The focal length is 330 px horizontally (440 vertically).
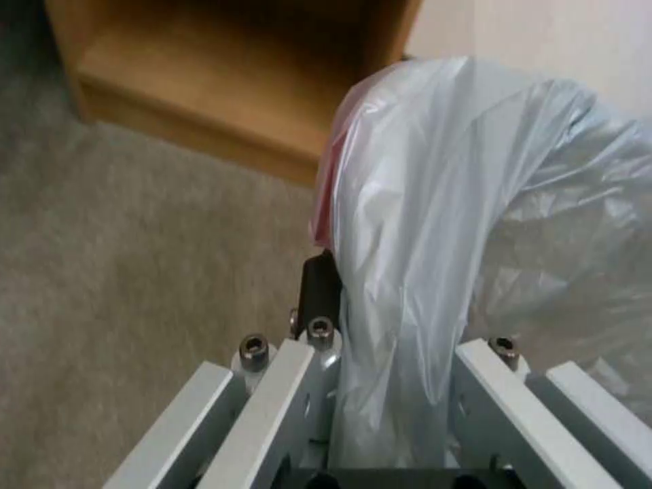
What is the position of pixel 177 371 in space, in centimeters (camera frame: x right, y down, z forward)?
(-16.9, 10.8, 37.6)

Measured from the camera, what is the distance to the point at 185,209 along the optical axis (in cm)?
45.3

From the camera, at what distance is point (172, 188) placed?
459 mm

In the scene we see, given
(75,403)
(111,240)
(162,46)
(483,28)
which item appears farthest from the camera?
(483,28)

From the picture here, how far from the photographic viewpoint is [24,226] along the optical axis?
38.7cm

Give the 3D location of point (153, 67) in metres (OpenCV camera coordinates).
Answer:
(-0.238, -0.182, 0.454)

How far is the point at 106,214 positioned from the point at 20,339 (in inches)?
5.30

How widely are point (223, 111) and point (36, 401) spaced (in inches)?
12.66

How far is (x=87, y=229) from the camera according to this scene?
0.407 metres

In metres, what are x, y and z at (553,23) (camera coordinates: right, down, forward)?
(0.436, -0.319, 0.635)

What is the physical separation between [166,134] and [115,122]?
7.1cm

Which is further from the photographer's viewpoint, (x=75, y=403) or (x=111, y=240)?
(x=111, y=240)

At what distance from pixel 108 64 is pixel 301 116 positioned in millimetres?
261

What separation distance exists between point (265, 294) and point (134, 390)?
0.167 m

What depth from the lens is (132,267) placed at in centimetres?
40.6

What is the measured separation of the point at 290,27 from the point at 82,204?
0.391 metres

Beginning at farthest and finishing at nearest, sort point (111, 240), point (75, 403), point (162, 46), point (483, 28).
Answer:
point (483, 28) > point (162, 46) > point (111, 240) > point (75, 403)

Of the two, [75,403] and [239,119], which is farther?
[239,119]

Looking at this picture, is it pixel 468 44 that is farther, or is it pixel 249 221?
pixel 468 44

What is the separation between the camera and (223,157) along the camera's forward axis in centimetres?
48.9

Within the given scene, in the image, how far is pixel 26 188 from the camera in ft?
1.322

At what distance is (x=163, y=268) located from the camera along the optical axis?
0.415 meters

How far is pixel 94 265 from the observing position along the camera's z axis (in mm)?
394
